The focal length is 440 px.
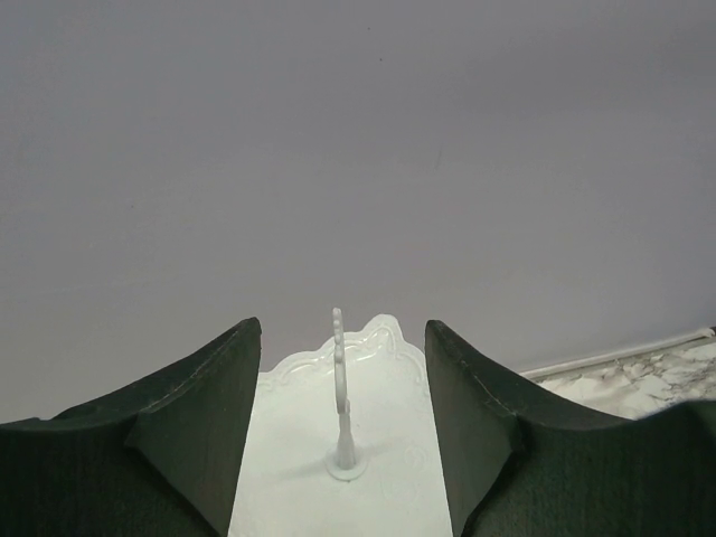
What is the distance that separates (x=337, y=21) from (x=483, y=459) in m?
0.304

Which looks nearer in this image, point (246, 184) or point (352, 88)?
point (352, 88)

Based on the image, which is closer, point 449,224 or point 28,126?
point 28,126

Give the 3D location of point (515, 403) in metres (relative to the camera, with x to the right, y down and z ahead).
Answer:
(0.028, 0.023, 0.078)

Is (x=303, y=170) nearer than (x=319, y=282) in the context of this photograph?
Yes

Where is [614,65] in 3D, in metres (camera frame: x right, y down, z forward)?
(0.217, -0.179, 0.372)

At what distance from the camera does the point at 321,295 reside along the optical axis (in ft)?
1.447

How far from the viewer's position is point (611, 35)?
0.357m

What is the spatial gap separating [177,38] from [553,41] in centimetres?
28.2

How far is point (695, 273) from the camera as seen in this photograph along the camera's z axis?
595 mm

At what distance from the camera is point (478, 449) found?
0.082 metres

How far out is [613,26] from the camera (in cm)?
35.3

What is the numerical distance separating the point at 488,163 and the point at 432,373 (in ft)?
1.024

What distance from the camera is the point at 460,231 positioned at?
438 millimetres

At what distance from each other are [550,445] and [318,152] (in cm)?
32.6

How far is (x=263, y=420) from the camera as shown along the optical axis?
10.05 inches

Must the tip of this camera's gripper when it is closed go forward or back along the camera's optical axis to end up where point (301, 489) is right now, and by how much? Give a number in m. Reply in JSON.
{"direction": "forward", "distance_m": 0.081}

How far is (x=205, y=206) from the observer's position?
0.352 metres

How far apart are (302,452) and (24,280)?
0.914 feet

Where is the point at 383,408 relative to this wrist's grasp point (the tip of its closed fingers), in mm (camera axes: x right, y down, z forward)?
(20, 62, 114)

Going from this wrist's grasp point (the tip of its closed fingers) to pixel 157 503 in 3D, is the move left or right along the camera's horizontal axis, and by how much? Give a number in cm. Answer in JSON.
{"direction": "left", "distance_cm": 2.8}

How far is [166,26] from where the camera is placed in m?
0.276

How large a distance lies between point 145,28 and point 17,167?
13.3 cm

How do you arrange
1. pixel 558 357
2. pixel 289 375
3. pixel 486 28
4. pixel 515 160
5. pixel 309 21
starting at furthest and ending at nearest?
1. pixel 558 357
2. pixel 515 160
3. pixel 486 28
4. pixel 309 21
5. pixel 289 375

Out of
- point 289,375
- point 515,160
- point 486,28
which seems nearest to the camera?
point 289,375

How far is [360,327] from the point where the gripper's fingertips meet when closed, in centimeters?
33.6

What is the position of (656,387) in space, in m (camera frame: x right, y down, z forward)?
(0.403, 0.155, 0.593)
